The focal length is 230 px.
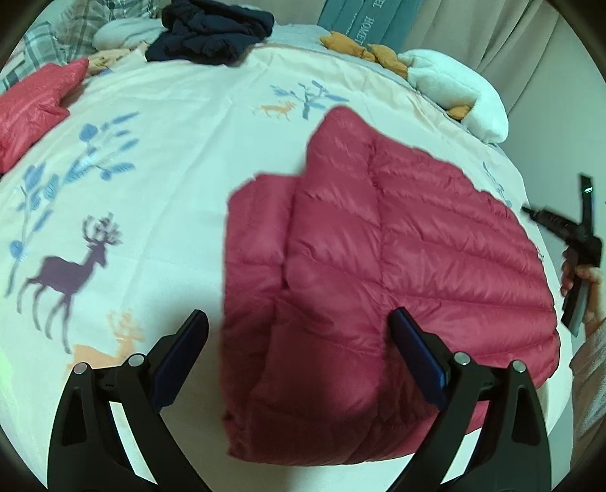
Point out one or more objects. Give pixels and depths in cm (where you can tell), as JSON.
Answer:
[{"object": "white plush toy", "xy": [454, 90], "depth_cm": 50.7}, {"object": "dark clothes", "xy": [212, 34]}, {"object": "red jacket", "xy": [398, 265], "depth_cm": 11.6}, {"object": "bed", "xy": [170, 159], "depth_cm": 19.9}]

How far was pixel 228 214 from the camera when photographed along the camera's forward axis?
0.143m

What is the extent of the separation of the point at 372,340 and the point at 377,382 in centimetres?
2.0

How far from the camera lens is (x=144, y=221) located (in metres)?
0.156

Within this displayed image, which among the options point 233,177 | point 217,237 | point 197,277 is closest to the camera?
point 197,277

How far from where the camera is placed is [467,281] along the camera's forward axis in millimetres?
118

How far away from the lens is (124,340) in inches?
4.17

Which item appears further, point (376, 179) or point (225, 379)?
point (376, 179)

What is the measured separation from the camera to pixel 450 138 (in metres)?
0.513

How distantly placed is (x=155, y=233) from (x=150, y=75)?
1.334 ft

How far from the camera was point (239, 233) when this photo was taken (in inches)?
5.08

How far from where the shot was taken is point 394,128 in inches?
16.08

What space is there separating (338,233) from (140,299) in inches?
5.19

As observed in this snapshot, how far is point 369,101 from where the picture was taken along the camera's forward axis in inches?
18.55

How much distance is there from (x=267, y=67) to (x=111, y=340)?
585 millimetres

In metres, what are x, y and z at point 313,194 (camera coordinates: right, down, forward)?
(0.008, -0.029, 0.129)

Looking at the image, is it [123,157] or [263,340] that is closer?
[263,340]

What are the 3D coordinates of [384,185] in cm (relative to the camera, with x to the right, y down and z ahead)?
(6.0, -4.3, 15.4)
